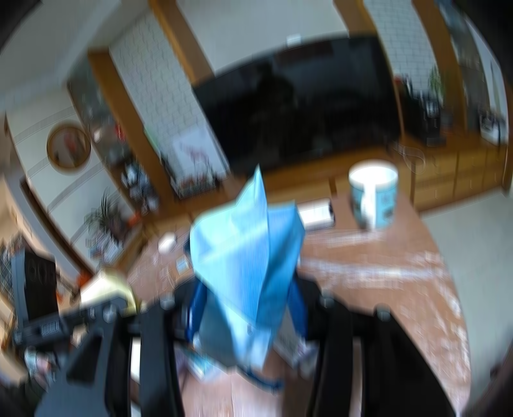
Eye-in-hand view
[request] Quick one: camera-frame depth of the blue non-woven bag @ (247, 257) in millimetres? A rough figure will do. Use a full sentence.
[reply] Looking through the camera, the blue non-woven bag @ (247, 257) is about 89 mm away.
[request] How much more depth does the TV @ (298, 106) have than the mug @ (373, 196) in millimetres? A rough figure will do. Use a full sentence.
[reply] Taking the mug @ (373, 196) as the reference, the TV @ (298, 106) is farther away by 778 mm.
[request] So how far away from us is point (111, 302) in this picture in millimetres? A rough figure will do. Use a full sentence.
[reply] From where the picture was taken, point (111, 302) is about 147 mm away.
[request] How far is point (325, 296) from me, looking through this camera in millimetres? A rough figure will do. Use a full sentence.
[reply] Point (325, 296) has a depth from the camera of 76 mm.
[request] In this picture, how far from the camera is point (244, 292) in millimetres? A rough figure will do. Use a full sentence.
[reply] From the viewpoint of this photo, point (244, 292) is 90 mm away.
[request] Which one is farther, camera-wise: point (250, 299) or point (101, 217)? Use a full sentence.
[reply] From the camera's viewpoint, the farther of point (250, 299) and point (101, 217) is point (101, 217).
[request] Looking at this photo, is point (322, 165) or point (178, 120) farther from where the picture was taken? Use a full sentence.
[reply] In terms of distance to the camera, between point (322, 165) and point (178, 120) the larger belongs to point (178, 120).
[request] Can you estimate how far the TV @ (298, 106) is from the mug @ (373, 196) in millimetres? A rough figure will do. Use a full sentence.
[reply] Taking depth into account, the mug @ (373, 196) and the TV @ (298, 106) are 1006 mm apart.
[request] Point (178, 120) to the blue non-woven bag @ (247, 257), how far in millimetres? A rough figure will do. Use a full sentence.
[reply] Measured in 3D, the distance from point (178, 120) to the blue non-woven bag @ (247, 257) is 1853 mm.
